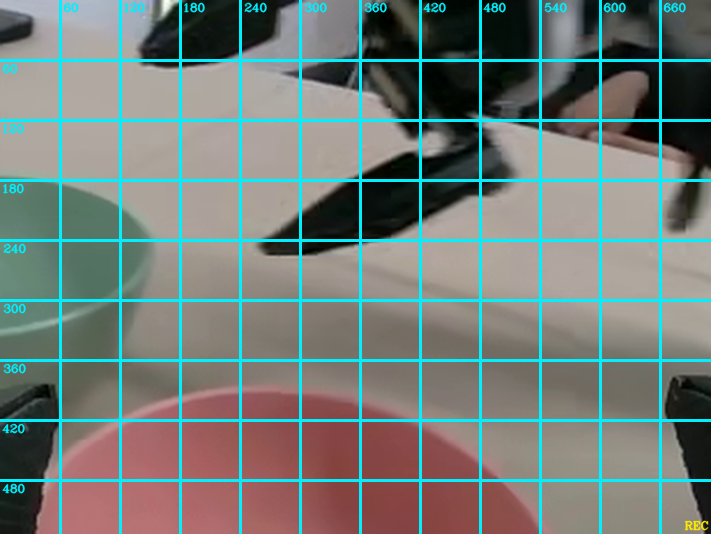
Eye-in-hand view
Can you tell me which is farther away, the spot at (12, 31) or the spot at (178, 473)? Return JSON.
{"answer": "spot at (12, 31)"}
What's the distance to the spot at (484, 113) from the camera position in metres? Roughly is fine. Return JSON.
{"answer_m": 0.31}
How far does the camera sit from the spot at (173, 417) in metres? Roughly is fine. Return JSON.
{"answer_m": 0.27}
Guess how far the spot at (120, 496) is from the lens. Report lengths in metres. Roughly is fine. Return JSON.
{"answer_m": 0.26}
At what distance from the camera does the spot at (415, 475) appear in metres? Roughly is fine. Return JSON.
{"answer_m": 0.27}
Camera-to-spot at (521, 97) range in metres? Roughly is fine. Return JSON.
{"answer_m": 0.30}
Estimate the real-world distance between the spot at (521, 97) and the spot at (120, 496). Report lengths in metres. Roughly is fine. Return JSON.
{"answer_m": 0.17}
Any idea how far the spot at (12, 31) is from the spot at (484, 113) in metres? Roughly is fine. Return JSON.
{"answer_m": 0.61}
